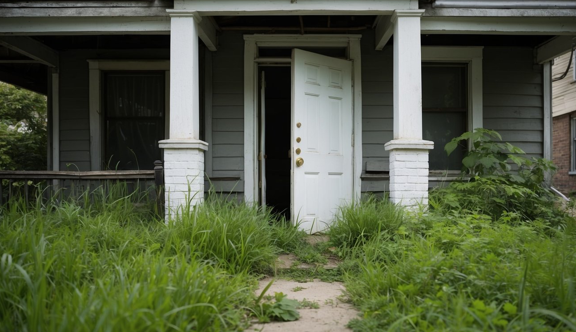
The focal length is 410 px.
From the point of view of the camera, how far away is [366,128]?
530 centimetres

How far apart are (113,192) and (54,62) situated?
2.60 m

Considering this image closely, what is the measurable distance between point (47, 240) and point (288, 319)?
70.3 inches

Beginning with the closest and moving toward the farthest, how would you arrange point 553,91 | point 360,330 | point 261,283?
point 360,330, point 261,283, point 553,91

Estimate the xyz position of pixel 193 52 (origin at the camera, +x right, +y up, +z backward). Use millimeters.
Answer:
(-968, 1167, -4155)

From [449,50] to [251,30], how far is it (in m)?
2.64

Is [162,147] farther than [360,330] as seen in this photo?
Yes

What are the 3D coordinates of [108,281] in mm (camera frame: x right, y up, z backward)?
(-937, -604, -2113)

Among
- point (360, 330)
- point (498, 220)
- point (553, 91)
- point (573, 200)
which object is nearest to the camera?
point (360, 330)

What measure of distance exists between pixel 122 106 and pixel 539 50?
567cm

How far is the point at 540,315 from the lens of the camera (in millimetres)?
1979

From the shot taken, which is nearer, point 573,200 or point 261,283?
point 261,283

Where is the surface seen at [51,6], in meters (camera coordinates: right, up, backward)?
(-2.47, 1.66, -4.23)

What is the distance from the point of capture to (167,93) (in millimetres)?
5490

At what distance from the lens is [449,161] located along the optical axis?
5462mm

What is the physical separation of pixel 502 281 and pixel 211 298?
159 cm

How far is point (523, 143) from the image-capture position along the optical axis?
5409 millimetres

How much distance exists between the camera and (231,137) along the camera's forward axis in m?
5.28

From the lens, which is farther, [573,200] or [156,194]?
[573,200]

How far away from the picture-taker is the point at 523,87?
17.9ft

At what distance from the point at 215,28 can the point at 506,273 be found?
4233mm

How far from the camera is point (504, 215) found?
387 centimetres

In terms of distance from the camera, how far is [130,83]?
18.4 ft
